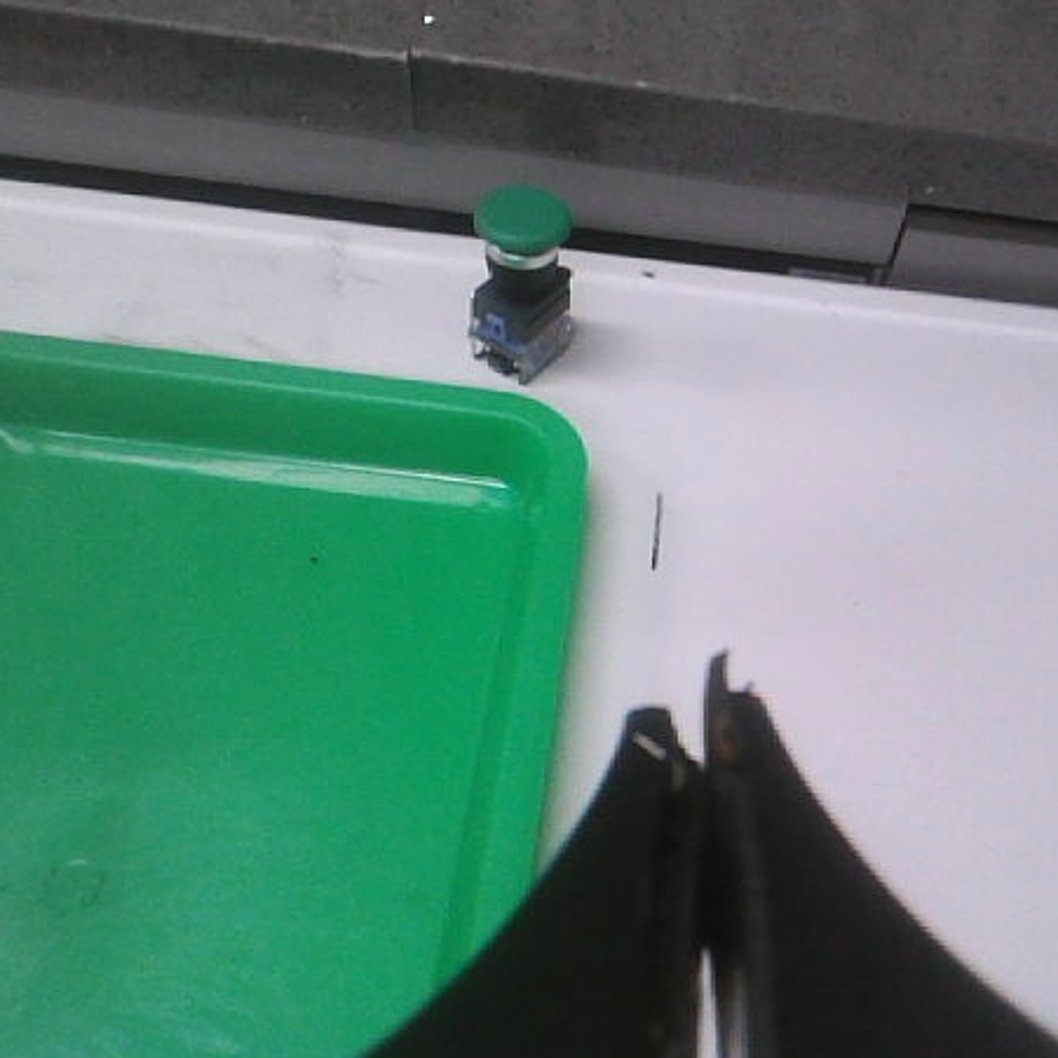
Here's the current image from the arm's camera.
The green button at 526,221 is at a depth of 45 cm.
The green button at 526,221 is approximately 4 cm in width.
